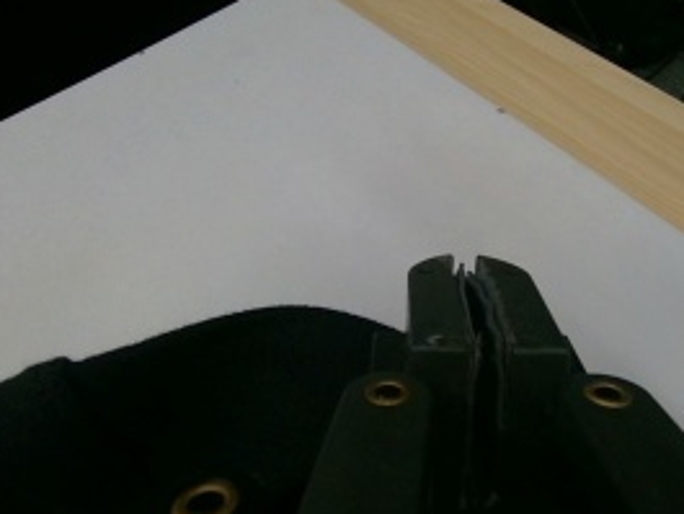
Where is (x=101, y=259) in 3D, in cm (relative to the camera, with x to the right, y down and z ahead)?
(-11.6, 0.1, 28.8)

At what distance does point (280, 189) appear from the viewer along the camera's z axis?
294 mm

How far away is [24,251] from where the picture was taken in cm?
30.0

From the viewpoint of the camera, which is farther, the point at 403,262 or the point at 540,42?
the point at 540,42

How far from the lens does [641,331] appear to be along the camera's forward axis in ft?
0.708

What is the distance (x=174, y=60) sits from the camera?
0.373 meters

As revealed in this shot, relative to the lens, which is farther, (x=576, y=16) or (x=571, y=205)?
(x=576, y=16)

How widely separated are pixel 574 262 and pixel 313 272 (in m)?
0.118

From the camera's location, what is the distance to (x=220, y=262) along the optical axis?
274 millimetres

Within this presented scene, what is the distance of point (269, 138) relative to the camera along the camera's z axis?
31.7 centimetres

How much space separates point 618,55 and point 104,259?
4.164 ft

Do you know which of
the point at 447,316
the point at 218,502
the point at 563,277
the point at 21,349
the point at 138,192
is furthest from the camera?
the point at 138,192

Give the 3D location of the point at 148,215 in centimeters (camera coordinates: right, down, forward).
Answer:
(-9.8, -2.1, 30.0)

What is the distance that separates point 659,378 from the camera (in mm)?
204

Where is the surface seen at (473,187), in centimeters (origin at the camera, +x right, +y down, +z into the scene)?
(6.6, -3.4, 27.3)

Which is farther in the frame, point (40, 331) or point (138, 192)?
point (138, 192)

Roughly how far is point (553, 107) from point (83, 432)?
293 millimetres

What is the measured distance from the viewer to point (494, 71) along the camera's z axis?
1.149 ft

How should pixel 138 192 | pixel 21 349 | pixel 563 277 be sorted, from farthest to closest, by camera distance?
pixel 138 192
pixel 21 349
pixel 563 277

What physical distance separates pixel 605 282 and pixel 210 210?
19.3 centimetres

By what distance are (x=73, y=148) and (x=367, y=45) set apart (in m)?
0.183

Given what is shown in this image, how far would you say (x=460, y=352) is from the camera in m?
0.082

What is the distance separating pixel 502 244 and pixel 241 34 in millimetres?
233
